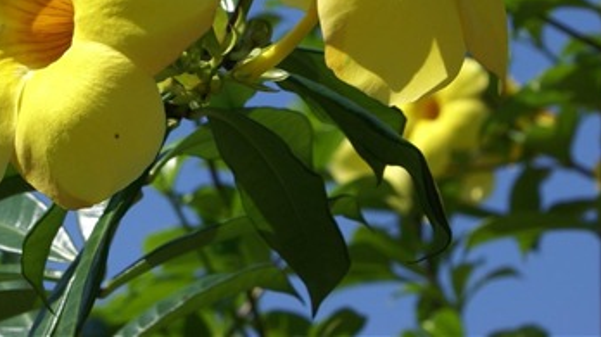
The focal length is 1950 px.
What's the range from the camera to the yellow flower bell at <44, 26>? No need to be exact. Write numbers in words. forty-six centimetres
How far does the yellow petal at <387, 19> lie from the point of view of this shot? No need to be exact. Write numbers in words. forty-three centimetres
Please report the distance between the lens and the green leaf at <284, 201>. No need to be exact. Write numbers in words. forty-eight centimetres
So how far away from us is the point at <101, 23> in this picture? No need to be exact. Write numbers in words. forty-two centimetres
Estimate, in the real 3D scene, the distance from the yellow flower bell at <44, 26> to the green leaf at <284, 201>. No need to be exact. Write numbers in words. seven centimetres
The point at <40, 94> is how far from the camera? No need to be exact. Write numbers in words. forty-three centimetres
